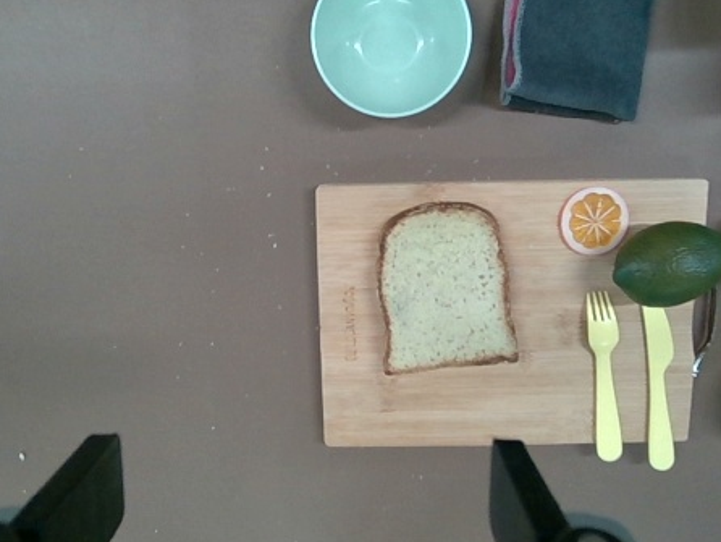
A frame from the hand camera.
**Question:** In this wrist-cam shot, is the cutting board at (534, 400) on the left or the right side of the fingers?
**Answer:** Easy: right.

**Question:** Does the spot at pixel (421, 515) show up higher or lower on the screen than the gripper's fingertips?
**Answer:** The spot at pixel (421, 515) is lower in the camera image.

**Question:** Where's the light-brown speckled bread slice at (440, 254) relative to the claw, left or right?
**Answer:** Right, as far as I can tell.

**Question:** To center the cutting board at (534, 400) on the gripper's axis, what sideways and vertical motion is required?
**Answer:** Move the gripper 17.6 centimeters right and 14.0 centimeters down.

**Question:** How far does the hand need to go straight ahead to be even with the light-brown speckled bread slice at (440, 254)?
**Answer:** Roughly 37.0 centimeters.

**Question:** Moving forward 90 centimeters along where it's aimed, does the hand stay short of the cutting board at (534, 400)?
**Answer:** Nope.

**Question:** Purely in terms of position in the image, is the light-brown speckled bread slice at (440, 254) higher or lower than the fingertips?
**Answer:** In the image, the light-brown speckled bread slice at (440, 254) appears higher than the fingertips.

